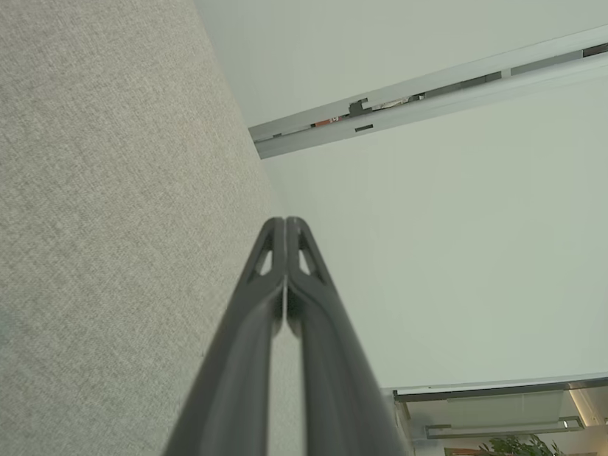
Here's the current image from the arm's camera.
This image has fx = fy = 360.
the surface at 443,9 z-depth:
572 mm
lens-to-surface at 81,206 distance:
161 mm
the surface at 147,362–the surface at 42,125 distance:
129 mm
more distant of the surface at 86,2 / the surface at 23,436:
the surface at 86,2
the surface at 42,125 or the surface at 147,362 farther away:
the surface at 147,362
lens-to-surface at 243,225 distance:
325 mm
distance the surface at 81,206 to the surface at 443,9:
630 mm
